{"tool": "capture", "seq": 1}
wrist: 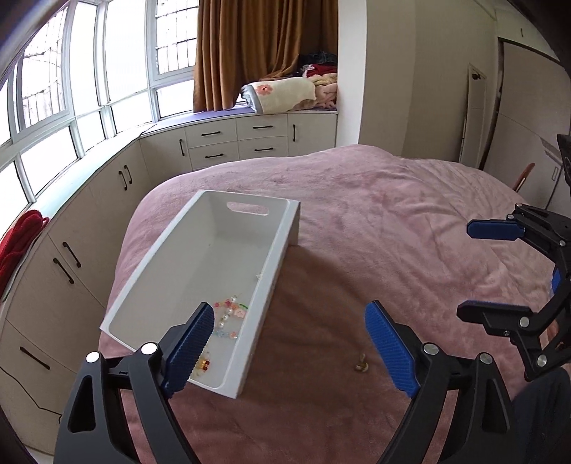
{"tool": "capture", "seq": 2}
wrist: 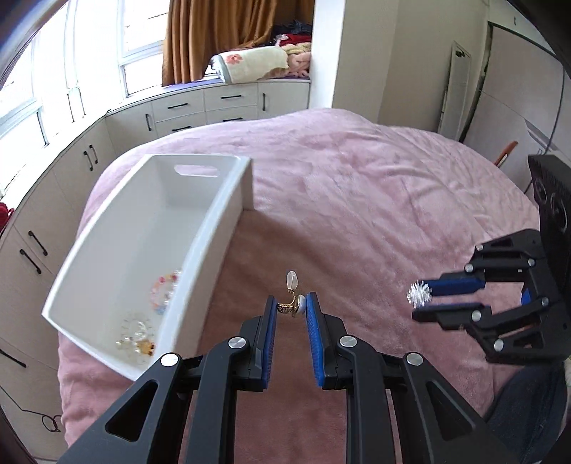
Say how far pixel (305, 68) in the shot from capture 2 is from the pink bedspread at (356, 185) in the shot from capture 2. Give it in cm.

Roughly 135.7 cm in a straight line.

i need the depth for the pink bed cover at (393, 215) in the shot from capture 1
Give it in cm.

Close to 45.3 cm.

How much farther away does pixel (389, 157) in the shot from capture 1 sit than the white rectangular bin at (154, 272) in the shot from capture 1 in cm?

Roughly 34.2 cm.

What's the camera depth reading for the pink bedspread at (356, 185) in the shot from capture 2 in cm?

Roughly 40.1 cm.

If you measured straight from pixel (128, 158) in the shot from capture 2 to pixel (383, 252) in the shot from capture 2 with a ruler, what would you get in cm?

The distance is about 62.6 cm.

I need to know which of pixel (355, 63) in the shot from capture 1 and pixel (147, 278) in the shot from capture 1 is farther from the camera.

Pixel (355, 63) in the shot from capture 1 lies farther out.

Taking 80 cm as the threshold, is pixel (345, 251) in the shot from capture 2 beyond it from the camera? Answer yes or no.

no

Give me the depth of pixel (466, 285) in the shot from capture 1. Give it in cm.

Maybe 31.4 cm.

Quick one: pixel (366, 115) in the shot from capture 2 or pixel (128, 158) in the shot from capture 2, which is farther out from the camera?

It's pixel (366, 115) in the shot from capture 2.

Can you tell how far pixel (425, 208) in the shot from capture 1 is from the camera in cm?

Pixel (425, 208) in the shot from capture 1 sits about 43.7 cm away.

